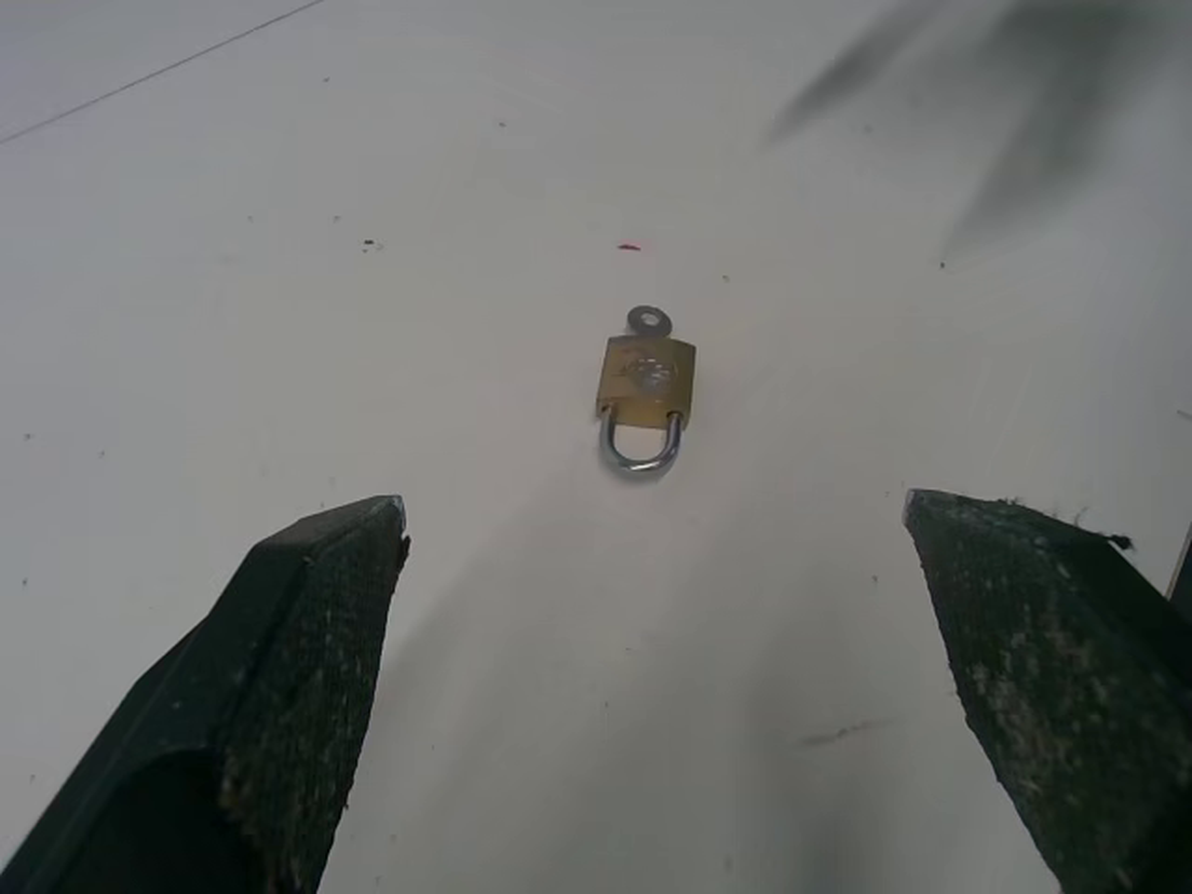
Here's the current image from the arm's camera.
**Would the brass padlock located at 647,373 go between two walls 0.4 inches apart? (Y/N)**
N

**What distance separates the brass padlock located at 647,373 from the camera? Round it.**
Depth: 7 inches.

